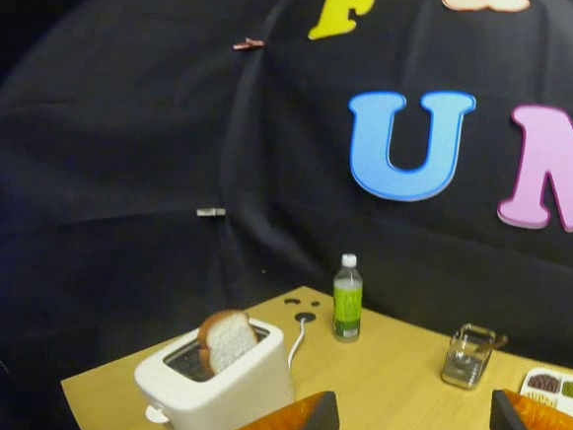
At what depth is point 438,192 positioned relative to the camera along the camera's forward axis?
677mm

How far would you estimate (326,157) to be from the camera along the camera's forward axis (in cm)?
89.8

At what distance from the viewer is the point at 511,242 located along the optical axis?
0.558 metres

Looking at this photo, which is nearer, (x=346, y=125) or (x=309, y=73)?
(x=346, y=125)

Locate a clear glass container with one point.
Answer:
(465, 355)

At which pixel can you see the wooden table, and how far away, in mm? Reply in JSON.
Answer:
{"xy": [390, 395], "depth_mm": 444}

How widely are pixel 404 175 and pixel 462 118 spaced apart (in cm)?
20.8

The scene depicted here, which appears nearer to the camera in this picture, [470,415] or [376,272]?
[470,415]

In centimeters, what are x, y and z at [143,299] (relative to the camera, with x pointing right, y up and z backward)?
(-46.6, -25.4, -90.4)

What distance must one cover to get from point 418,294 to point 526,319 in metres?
0.275

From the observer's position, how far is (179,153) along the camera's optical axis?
3.247 ft

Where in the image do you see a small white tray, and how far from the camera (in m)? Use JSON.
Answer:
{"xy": [559, 392], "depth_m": 0.322}

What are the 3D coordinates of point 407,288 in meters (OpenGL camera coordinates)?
(0.296, -0.208, -0.738)

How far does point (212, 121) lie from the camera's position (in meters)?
1.051

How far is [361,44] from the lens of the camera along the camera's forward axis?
832mm

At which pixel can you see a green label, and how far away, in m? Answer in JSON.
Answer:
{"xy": [346, 297], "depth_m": 0.624}

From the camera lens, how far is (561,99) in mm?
471

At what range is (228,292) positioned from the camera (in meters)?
1.098

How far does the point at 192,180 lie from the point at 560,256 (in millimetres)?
1040

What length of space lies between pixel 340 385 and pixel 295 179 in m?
0.671

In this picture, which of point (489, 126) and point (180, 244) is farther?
point (180, 244)

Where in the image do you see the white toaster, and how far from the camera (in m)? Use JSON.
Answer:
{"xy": [213, 387], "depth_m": 0.302}
